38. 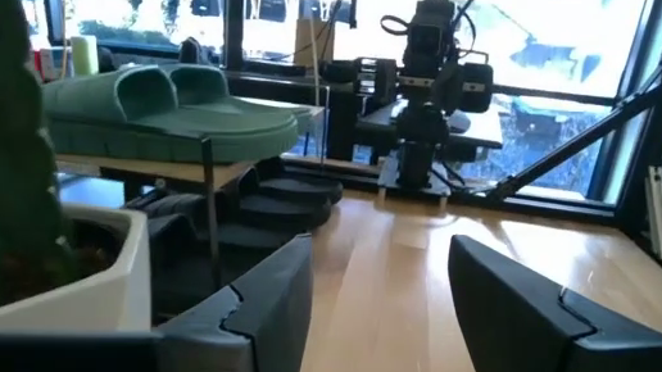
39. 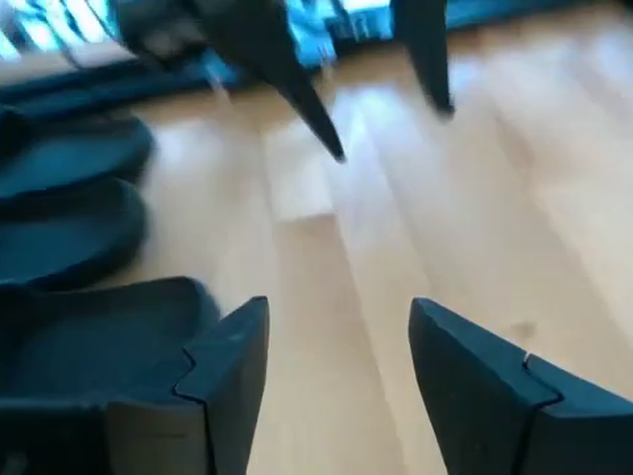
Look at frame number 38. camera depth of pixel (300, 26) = 117 cm
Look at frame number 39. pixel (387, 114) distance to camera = 35 cm
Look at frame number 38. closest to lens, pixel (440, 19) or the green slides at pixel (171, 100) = the green slides at pixel (171, 100)
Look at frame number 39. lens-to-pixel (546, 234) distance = 27 cm
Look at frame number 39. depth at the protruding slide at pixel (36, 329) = 25 cm
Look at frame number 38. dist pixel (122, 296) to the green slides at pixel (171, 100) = 25 cm
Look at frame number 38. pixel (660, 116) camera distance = 60 cm
